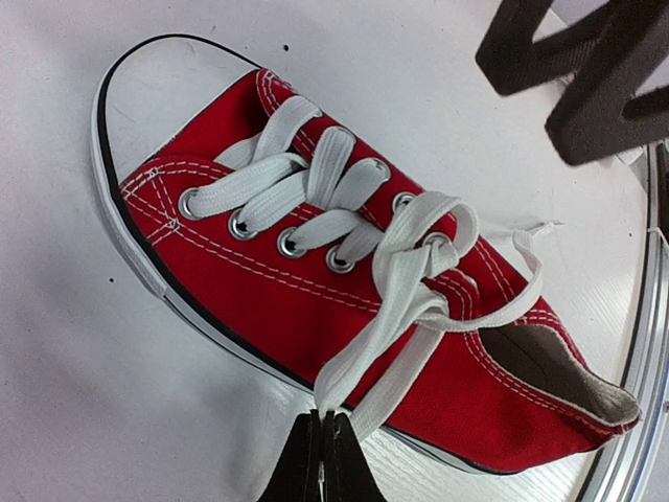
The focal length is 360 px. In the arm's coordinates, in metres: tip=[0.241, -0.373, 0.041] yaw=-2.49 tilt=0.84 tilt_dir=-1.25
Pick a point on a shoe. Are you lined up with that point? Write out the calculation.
Shoe: pixel (347, 279)
Going straight down, the gripper lands at: (293, 409)
Gap right in the image ≈ 0.008 m
Gap up in the image ≈ 0.045 m
Image right, in the arm's axes = (cos(yaw), sin(yaw)) = (cos(-2.49), sin(-2.49)) = (-0.795, -0.606)
Image up, in the arm's axes = (-sin(yaw), cos(yaw)) = (0.606, -0.795)
Move = gap right × image right + gap up × image up = 0.008 × (-0.795, -0.606) + 0.045 × (0.606, -0.795) = (0.021, -0.041) m
New position = tip + move = (0.241, -0.373) + (0.021, -0.041) = (0.262, -0.414) m
Length of the move = √(0.021² + (-0.041)²) = 0.046 m
Lined up (within 0.02 m)? 0.046 ≥ 0.02, so no
